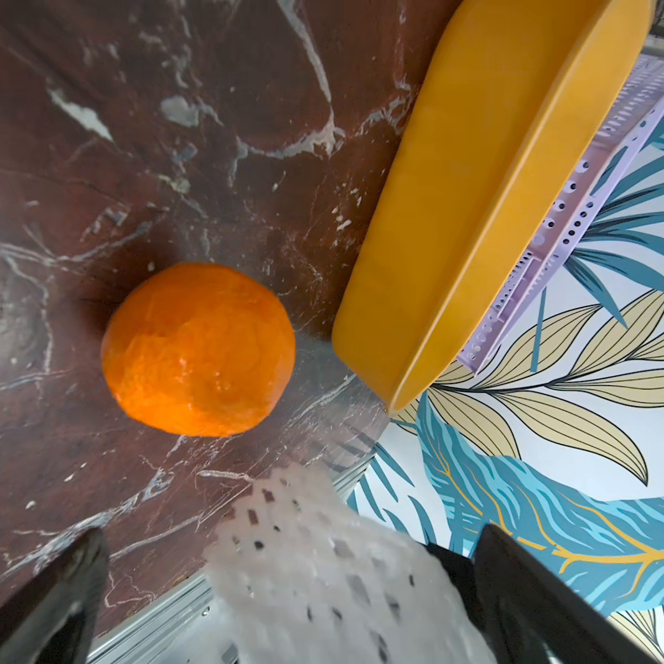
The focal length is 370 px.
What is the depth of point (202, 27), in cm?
10.2
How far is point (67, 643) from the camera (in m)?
0.080
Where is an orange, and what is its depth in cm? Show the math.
Location: (198, 349)
Edges: (110, 320), (288, 380)
Size in the image = √((288 - 110)² + (380 - 320)²) = 188 px
True size ≈ 5.9 cm
Distance from the camera = focal length × true size / size in the image = 370 × 5.9 / 188 = 11.6 cm
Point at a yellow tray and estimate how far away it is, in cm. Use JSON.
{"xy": [530, 65], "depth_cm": 15.1}
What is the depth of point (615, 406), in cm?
56.4
